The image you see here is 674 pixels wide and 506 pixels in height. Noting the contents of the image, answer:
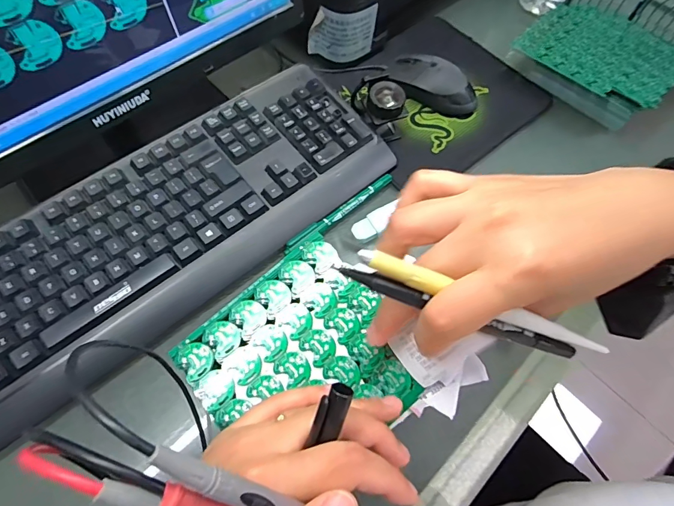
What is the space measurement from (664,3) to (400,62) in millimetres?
347

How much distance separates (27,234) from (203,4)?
0.25 m

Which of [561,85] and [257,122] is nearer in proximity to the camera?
[257,122]

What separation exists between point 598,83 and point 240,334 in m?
0.47

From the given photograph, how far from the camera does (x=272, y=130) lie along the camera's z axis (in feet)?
1.35

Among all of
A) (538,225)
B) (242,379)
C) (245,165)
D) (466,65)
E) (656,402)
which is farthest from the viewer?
(656,402)

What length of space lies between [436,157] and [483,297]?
0.31m

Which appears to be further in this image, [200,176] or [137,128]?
[137,128]

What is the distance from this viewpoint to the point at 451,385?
246mm

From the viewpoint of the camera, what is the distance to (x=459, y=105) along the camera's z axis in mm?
476

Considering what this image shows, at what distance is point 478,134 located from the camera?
0.46 metres

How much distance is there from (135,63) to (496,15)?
616 millimetres

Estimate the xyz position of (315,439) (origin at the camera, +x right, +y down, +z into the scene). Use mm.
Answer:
(-10, 86, 186)

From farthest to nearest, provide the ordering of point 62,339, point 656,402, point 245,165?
point 656,402 → point 245,165 → point 62,339

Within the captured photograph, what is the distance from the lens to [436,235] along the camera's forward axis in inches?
7.87

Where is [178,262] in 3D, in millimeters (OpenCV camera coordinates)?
(-137, 8, 346)

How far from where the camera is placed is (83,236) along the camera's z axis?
34.2 cm

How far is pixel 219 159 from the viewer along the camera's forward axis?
0.39m

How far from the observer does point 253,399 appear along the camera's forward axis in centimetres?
23.8

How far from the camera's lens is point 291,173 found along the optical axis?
395 mm

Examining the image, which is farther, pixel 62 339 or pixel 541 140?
pixel 541 140

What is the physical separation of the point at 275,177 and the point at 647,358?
1.04m

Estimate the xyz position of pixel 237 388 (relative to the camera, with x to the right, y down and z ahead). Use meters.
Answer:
(-0.060, 0.081, 0.242)
